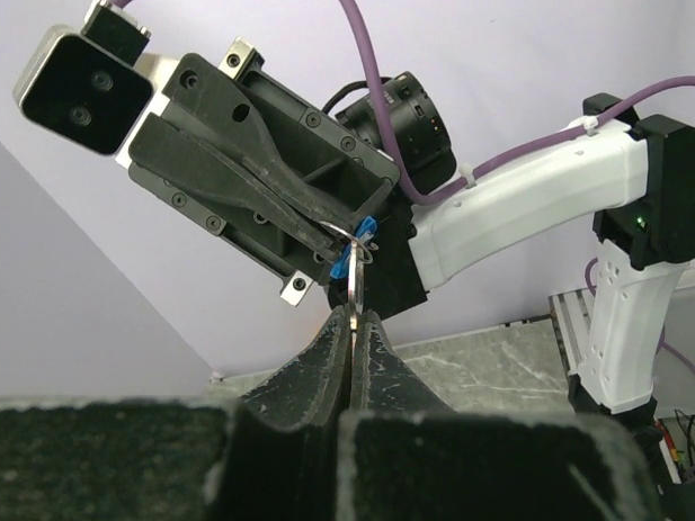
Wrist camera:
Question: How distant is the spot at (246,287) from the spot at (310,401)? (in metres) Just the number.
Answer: 0.843

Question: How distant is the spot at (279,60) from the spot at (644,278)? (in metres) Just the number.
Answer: 0.498

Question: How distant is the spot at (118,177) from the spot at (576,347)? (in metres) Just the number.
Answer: 0.762

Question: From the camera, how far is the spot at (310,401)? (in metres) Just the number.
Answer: 0.080

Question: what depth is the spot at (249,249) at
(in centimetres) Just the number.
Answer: 22.2

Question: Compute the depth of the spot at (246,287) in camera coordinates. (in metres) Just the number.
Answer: 0.904

